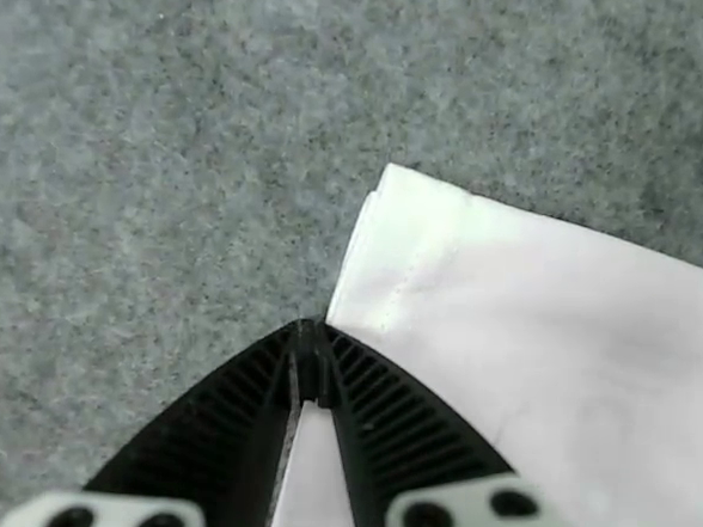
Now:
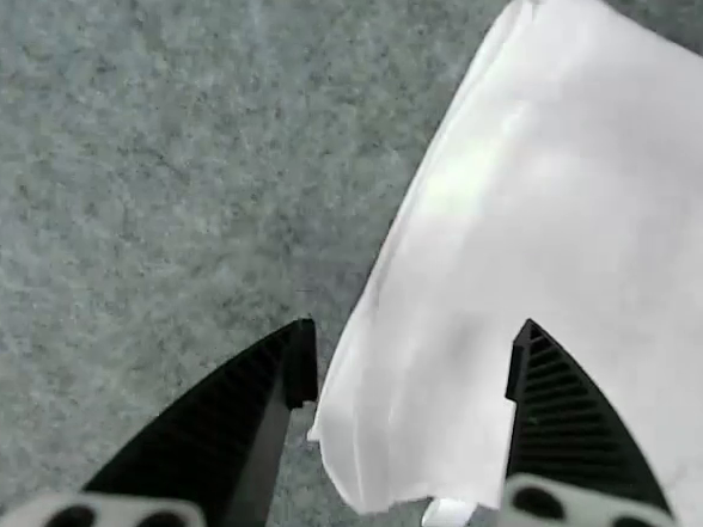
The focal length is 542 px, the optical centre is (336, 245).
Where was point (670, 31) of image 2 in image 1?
[563, 214]
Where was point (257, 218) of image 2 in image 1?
hidden
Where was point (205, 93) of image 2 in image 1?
[81, 326]
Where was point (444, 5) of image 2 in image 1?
[315, 216]
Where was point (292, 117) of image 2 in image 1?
[173, 342]
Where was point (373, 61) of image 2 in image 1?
[252, 276]
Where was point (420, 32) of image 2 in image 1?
[296, 244]
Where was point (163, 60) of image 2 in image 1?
[39, 297]
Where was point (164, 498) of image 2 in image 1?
on the gripper
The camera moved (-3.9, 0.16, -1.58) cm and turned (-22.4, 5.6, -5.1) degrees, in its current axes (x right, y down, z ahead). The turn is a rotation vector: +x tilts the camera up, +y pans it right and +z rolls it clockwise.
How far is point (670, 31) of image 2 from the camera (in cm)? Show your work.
In image 1: (563, 214)
Lens distortion: small
Without the rotation = (563, 214) rotated by (22.4, -5.6, 5.1) degrees = (533, 11)
Shift in x = 533 - 670 = -137 px
Pixels from centre = 533 - 336 = 197 px
Depth = (focal length * move right - pixels from centre * move ahead) / shift = (542 * (-3.9) - 197 * (-1.58)) / (-137) = (-2113.8 - (-311.26)) / (-137) = -1802.54 / (-137) = 13.2 cm
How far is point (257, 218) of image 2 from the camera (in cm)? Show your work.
In image 1: hidden, so can't triangulate
Estimated depth ≈ 14.9 cm
